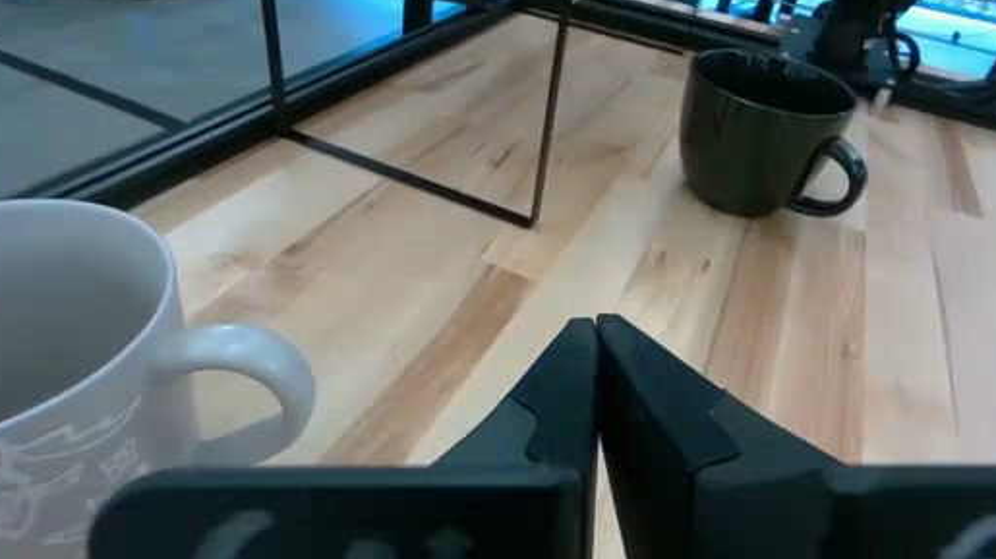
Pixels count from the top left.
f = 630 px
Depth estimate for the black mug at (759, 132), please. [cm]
roughly 38.4 centimeters
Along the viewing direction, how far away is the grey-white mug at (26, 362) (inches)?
roughly 8.9 inches
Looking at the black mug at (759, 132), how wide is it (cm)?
roughly 10.0 centimeters
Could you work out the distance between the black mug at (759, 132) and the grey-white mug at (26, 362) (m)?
roughly 0.376 meters
